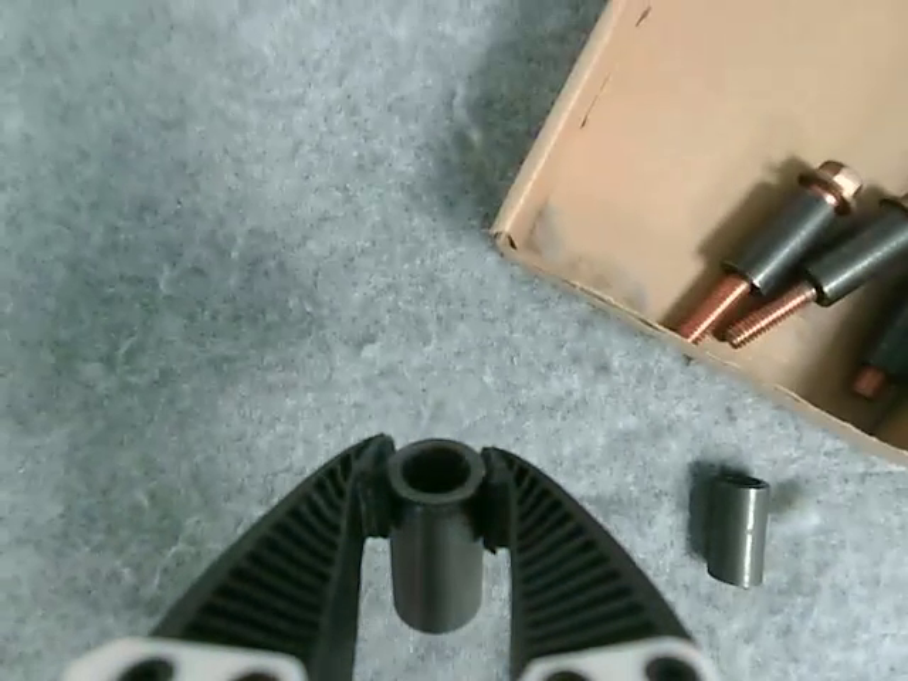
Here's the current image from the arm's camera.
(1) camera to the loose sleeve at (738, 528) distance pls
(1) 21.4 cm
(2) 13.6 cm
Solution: 1
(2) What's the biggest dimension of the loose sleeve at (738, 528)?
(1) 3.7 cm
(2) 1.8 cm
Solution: 1
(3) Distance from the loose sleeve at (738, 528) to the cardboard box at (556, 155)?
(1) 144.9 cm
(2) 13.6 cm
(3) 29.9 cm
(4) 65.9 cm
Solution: 2
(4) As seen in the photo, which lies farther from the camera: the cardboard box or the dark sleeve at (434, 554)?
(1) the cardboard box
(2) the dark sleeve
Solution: 1
